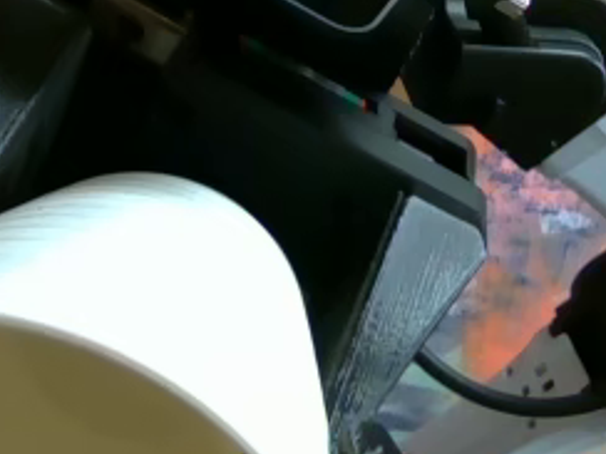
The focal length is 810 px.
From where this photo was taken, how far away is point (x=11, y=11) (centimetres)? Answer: Approximately 14.0 centimetres.
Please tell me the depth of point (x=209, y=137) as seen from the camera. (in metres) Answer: Close to 0.155 metres.
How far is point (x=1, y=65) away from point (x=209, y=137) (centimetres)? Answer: That's roughly 3.9 centimetres.
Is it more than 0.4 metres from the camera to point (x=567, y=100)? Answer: nope
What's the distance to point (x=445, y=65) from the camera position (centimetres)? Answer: Around 23.3 centimetres.
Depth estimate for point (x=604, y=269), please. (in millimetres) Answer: Estimated at 436 millimetres.
